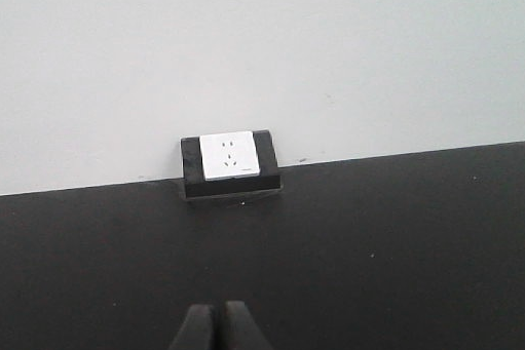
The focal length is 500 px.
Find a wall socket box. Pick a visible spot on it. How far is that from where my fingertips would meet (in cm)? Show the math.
Where the fingertips would meet: at (217, 336), depth ≈ 12.0 cm
Wall socket box: at (231, 163), depth ≈ 77.2 cm
Ahead = object depth - fingertip depth = 77.2 - 12.0 = 65.2 cm
Right of the fingertips ≈ 2.4 cm
Down from the fingertips ≈ -10.2 cm
Distance = sqrt(ahead^2 + right^2 + down^2) = sqrt(65.2^2 + 2.4^2 + (-10.2)^2) = 66.0 cm
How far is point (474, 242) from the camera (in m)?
0.597
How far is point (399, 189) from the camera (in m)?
0.741
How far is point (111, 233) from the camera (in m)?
0.687
